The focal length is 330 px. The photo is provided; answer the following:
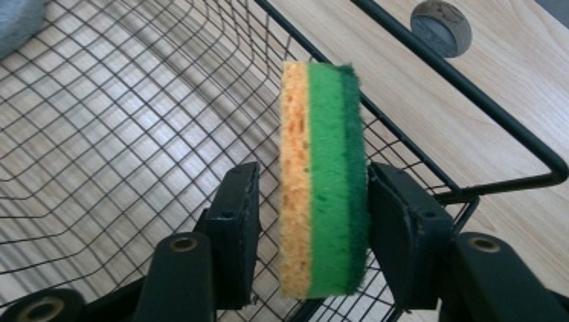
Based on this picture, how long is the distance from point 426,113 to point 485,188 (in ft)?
0.40

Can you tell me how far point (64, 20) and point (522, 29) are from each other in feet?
1.07

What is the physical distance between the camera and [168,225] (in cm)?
18.1

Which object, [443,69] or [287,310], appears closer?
[443,69]

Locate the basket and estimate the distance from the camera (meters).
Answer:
(116, 138), 0.190 meters

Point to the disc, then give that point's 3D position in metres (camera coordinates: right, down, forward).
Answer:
[441,26], at (0.128, -0.109, 0.269)

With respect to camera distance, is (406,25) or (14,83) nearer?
(14,83)

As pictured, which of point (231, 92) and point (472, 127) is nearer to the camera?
point (231, 92)

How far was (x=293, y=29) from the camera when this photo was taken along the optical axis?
13.8cm

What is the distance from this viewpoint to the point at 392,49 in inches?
9.31

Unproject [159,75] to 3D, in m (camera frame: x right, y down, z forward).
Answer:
(-0.076, -0.052, 0.204)

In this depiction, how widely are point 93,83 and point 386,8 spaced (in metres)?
0.20

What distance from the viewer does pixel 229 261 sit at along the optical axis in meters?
0.07

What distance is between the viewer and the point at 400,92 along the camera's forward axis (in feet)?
0.75

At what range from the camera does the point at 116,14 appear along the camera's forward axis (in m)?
0.21

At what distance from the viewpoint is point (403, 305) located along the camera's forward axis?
0.245ft

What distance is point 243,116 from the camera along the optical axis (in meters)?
0.20

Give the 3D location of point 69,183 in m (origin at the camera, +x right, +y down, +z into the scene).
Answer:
(-0.117, 0.013, 0.180)

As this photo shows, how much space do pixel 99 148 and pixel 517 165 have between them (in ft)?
0.88

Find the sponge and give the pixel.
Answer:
(324,180)
